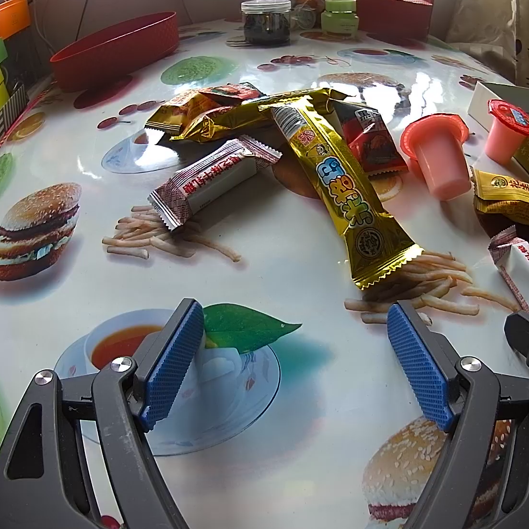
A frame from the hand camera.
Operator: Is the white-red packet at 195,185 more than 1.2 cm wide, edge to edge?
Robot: Yes.
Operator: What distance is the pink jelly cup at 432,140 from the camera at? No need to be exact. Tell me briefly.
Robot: The pink jelly cup at 432,140 sits about 15 cm away.
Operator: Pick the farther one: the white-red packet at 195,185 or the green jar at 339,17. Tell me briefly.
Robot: The green jar.
